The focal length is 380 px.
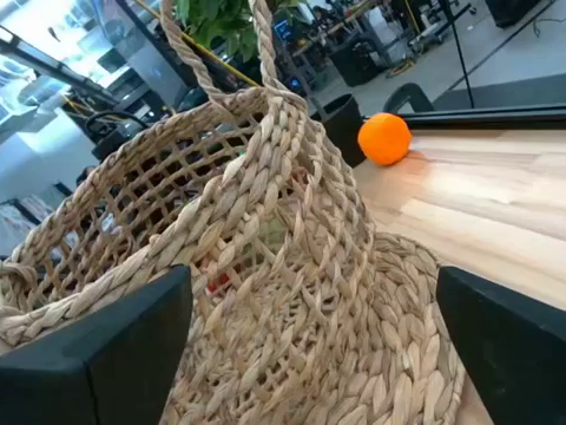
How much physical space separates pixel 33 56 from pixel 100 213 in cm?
391.8

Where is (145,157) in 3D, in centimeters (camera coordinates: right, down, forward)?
(-14.1, -5.6, 38.8)

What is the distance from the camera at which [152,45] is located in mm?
1006

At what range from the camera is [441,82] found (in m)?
3.150

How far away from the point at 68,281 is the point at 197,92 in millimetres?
875

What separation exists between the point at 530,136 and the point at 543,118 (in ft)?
0.078

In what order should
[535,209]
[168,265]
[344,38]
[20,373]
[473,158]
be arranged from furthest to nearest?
[344,38]
[473,158]
[535,209]
[168,265]
[20,373]

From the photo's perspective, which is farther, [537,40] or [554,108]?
[537,40]

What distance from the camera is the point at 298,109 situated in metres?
0.263

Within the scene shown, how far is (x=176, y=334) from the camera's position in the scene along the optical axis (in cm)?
8.9

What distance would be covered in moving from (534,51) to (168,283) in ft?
10.776

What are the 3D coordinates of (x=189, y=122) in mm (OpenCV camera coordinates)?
(-91, -87, 366)

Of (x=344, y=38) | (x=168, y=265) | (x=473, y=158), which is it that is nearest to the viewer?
(x=168, y=265)

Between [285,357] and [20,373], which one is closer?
[20,373]

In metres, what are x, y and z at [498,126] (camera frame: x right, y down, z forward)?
(0.264, -0.105, 0.459)

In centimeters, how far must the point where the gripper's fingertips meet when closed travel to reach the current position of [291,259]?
8.7

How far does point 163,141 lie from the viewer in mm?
381

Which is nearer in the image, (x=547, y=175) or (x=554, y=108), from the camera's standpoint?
(x=547, y=175)

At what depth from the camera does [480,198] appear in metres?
0.370

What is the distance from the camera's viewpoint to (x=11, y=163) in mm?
4441

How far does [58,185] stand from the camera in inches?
184.77

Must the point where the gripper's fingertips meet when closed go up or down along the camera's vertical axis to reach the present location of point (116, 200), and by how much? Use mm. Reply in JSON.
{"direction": "up", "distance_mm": 32}

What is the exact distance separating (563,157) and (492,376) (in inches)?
13.67

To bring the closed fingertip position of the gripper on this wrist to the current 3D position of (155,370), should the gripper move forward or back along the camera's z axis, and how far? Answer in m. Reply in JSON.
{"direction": "back", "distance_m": 0.030}

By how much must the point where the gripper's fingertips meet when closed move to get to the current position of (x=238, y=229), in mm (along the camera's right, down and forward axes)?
(-32, -11, 71)

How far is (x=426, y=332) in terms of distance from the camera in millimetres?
275

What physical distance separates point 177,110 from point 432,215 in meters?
1.067
